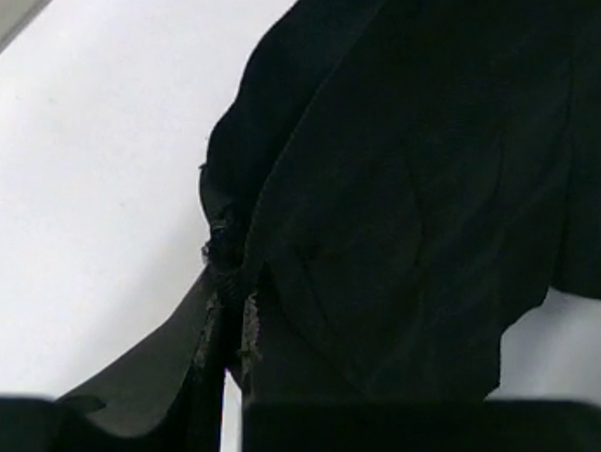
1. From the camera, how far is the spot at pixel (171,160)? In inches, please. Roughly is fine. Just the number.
25
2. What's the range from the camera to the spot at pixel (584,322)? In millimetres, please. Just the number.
505
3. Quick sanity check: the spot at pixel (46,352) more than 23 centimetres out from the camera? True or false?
True.
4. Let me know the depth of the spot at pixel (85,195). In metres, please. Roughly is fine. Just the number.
0.63
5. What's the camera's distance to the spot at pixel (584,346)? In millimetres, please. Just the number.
499
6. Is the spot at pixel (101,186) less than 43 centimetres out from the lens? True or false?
False.
